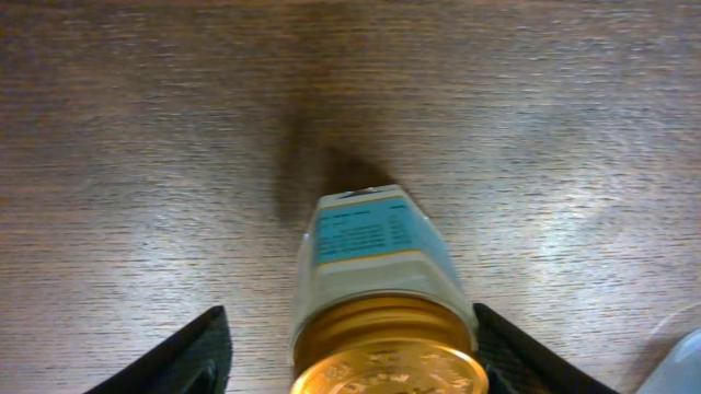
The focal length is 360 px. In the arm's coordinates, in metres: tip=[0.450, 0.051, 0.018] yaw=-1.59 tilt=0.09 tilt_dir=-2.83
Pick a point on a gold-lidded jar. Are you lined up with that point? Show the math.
Gold-lidded jar: at (386, 344)
Going straight down, the gripper lands at: (347, 256)
Gap right in the picture ≈ 0.006 m
Gap up in the picture ≈ 0.025 m (measured in the arm's xy plane; from this camera angle, the point appears below the landing spot)
Picture right, in the arm's axes = (cos(yaw), sin(yaw)) = (cos(-1.59), sin(-1.59)) = (-0.019, -1.000)
Picture up, in the arm's axes = (-sin(yaw), cos(yaw)) = (1.000, -0.019)
Move = gap right · picture right + gap up · picture up = 0.006 · (-0.019, -1.000) + 0.025 · (1.000, -0.019) = (0.025, -0.006) m
Goal = tip + move = (0.450, 0.051) + (0.025, -0.006) = (0.475, 0.045) m
Distance to move = √(0.025² + (-0.006)²) = 0.026 m
Lined up (within 0.02 m)? 0.026 ≥ 0.02, so no
